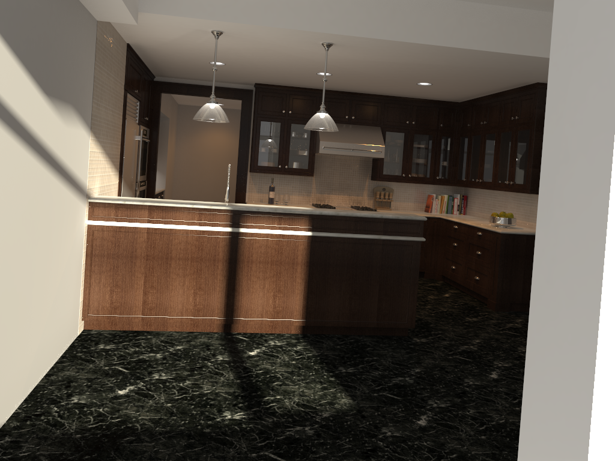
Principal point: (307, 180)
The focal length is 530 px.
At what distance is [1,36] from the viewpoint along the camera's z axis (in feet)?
8.01

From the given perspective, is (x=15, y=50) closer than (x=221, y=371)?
Yes

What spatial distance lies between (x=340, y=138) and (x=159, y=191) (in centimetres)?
325

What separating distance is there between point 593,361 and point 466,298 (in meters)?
6.10

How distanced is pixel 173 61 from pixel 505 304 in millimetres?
4708

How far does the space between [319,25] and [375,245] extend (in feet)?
6.37

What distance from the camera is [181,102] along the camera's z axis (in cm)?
1068

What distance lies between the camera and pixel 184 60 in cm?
609

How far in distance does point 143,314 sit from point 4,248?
1.89 metres

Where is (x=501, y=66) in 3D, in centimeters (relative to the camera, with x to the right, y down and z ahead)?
(192, -113, 527)

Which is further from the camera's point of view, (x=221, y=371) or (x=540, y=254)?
(x=221, y=371)

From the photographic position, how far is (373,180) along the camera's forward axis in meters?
7.91

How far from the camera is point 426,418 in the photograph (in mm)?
3192

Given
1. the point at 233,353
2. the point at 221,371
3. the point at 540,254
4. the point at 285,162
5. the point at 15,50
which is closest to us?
the point at 540,254

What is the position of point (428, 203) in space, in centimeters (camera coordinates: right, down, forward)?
(184, 36, 807)

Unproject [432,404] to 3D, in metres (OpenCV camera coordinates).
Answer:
(0.80, 1.43, 3.39)

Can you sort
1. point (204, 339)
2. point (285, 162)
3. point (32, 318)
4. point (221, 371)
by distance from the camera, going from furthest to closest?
point (285, 162)
point (204, 339)
point (221, 371)
point (32, 318)

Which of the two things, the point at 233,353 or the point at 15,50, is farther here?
the point at 233,353

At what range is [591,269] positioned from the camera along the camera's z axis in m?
0.72

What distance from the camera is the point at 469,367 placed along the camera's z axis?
411cm

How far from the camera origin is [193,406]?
3.14 m

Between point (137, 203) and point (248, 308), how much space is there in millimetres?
1269

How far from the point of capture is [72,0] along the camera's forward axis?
3476mm
